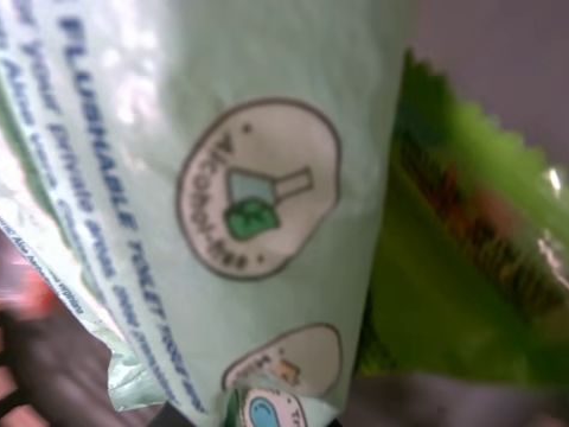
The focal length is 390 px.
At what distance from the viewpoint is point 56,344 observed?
0.723ft

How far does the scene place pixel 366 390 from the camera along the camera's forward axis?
7.23 inches

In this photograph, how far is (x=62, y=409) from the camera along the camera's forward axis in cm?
21.6

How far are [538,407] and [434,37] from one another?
0.486ft

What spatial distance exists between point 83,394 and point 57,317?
49 mm

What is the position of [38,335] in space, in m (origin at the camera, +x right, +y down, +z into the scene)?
(-0.150, 0.074, 0.220)

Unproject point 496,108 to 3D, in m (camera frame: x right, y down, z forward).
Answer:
(0.081, -0.041, 0.156)

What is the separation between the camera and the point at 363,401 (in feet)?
0.606

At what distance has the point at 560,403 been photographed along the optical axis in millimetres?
148

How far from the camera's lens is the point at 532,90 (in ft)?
0.501

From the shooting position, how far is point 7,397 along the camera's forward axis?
204mm

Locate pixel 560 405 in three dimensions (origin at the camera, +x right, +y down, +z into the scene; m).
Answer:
(0.099, 0.069, 0.148)

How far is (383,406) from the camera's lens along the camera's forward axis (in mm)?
183

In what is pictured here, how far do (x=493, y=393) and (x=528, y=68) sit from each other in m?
0.130

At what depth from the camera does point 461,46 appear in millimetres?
156
